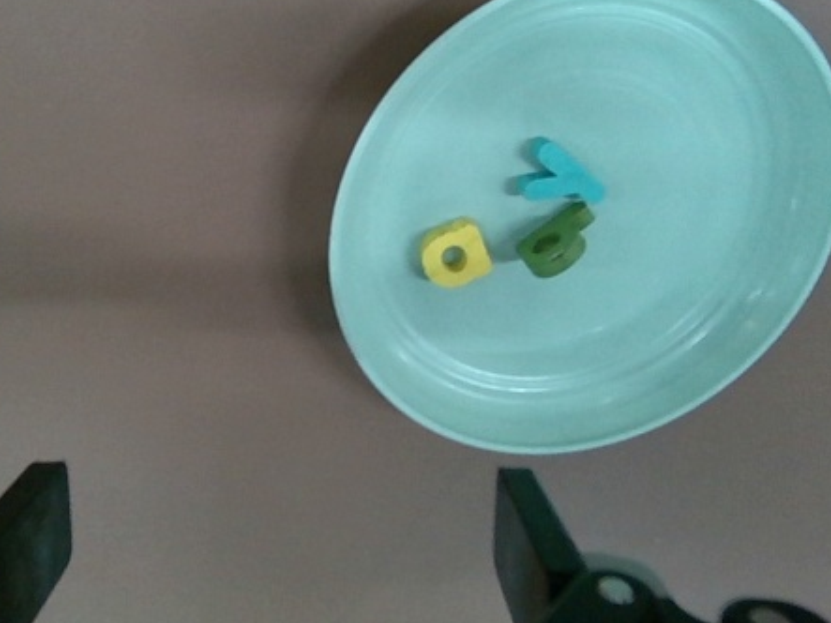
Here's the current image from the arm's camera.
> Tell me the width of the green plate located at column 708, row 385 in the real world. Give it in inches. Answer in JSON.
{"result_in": 7.7}
